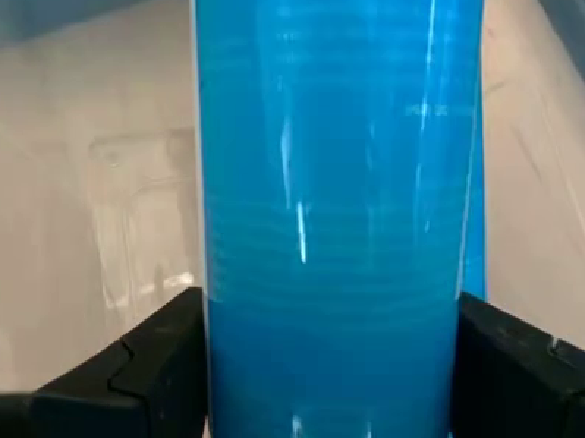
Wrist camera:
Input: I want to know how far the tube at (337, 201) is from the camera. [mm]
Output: 66 millimetres from the camera.
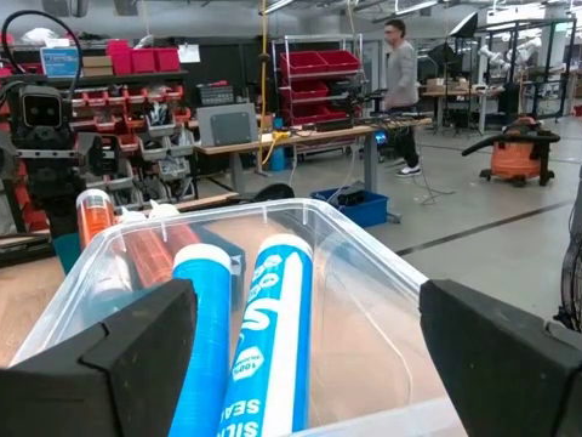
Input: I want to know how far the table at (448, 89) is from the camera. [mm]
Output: 4852 millimetres from the camera.
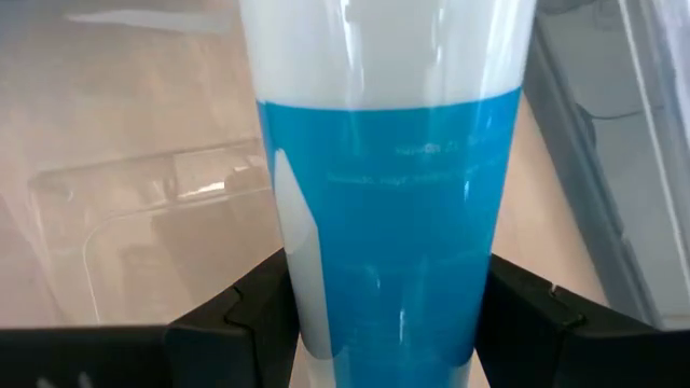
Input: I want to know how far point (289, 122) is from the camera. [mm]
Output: 61 millimetres from the camera.
